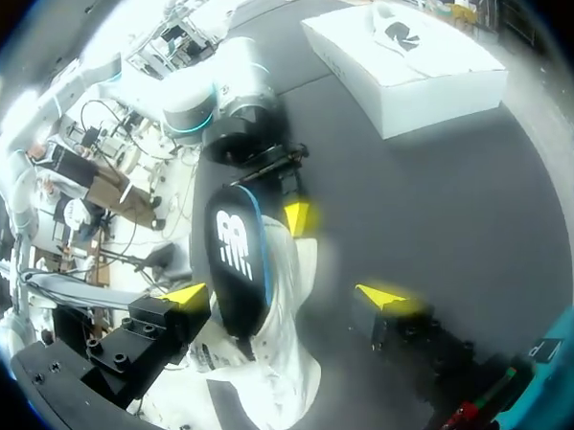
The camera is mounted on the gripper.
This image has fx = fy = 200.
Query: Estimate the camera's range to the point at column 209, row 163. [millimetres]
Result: 415 mm.
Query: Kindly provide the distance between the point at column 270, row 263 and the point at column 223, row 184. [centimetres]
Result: 24.1 cm.
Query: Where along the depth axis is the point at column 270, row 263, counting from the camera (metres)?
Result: 0.178 m.
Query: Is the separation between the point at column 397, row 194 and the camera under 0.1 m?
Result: No.
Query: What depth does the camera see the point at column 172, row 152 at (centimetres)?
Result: 204.8 cm.
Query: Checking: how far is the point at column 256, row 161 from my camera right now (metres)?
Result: 0.260 m.
